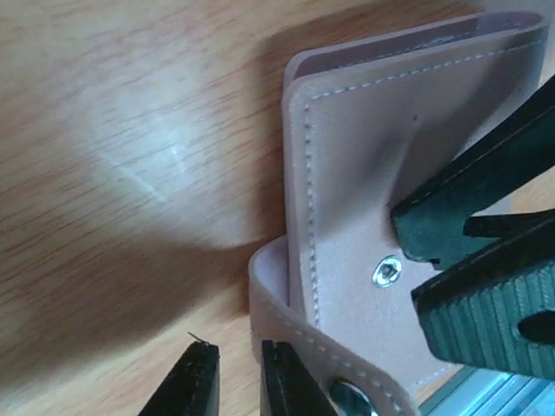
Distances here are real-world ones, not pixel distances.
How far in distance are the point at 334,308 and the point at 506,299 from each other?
44mm

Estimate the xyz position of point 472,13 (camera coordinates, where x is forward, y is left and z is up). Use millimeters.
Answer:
(121, -48, 49)

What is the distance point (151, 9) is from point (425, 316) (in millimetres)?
69

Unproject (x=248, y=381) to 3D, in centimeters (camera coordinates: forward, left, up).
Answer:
(13.0, 0.8, -4.8)

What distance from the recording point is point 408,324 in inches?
5.47

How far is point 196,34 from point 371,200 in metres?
0.052

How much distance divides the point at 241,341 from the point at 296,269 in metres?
0.031

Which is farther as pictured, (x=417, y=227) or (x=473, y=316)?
(x=417, y=227)

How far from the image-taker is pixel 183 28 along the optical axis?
0.249 feet

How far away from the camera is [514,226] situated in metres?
0.111

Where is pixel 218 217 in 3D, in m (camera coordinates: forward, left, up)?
(0.098, 0.012, -0.002)

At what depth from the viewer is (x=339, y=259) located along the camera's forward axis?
10.8 cm

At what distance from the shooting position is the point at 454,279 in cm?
8.3

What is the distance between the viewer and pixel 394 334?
0.447 ft

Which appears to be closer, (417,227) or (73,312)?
(73,312)

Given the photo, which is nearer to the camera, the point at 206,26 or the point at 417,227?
the point at 206,26

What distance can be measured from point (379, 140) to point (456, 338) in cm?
4.0

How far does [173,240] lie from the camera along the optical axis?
0.307 feet

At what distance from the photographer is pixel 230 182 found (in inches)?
3.78

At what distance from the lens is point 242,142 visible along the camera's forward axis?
0.094 m

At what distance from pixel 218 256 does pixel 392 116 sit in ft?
0.153
